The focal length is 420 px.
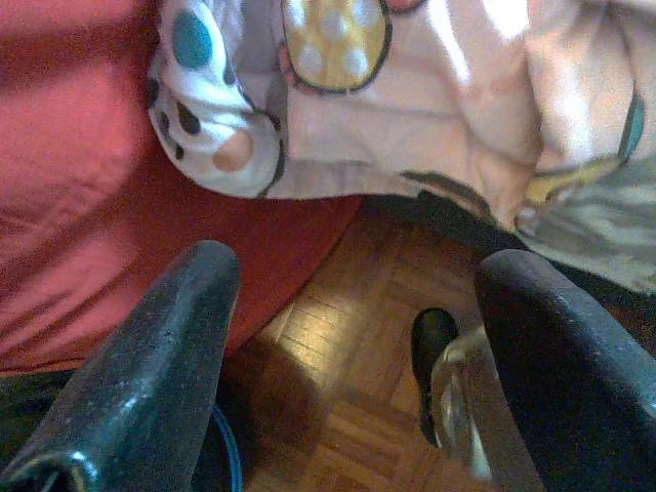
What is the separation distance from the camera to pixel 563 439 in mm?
68

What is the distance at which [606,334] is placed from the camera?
0.216ft

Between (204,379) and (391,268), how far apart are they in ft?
1.904

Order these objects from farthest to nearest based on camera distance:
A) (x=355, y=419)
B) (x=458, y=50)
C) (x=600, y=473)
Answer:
(x=355, y=419) → (x=458, y=50) → (x=600, y=473)

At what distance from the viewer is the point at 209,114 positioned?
237 mm

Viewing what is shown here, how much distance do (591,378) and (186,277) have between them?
71mm

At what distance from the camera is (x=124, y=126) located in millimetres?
242

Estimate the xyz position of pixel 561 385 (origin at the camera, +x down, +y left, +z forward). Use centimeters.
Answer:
(2.4, -4.0, 6.9)

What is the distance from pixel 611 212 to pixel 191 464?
330 millimetres

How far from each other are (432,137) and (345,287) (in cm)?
43.0

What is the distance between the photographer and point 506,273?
9.1cm

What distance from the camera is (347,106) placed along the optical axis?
0.760 feet

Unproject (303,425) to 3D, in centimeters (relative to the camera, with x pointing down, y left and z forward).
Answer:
(28.0, 3.7, 63.5)

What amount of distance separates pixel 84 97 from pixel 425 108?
18.1 centimetres

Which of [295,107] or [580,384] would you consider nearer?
[580,384]

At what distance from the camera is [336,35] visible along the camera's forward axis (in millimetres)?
213

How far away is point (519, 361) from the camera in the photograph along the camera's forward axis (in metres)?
0.082

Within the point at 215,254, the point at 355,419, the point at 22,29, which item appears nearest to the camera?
the point at 215,254

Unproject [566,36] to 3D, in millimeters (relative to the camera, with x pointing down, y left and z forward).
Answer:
(-95, -109, 184)

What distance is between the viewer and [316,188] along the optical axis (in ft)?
1.059

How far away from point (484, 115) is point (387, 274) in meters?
0.444

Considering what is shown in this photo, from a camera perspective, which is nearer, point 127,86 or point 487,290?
point 487,290
